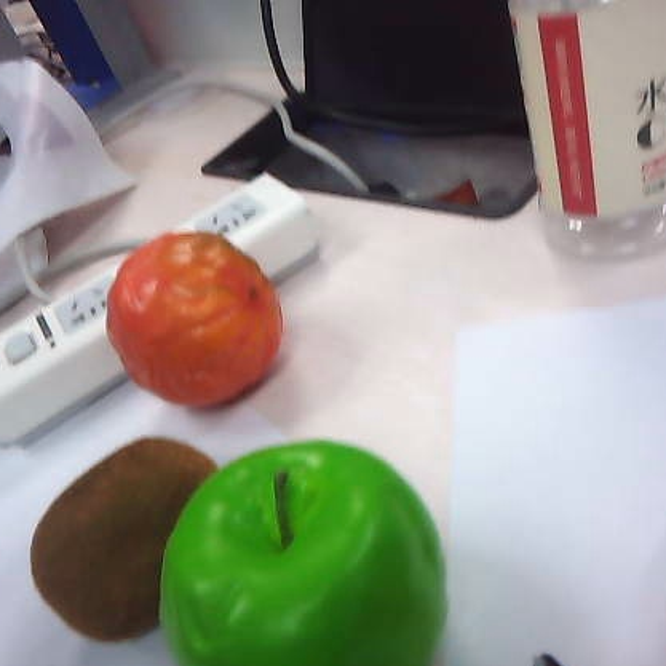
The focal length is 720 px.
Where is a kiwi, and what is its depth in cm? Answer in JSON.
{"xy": [103, 534], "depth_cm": 23.0}
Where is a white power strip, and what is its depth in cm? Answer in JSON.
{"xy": [42, 368], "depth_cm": 35.4}
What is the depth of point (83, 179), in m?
0.525
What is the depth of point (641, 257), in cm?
31.1
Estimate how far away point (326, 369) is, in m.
0.332
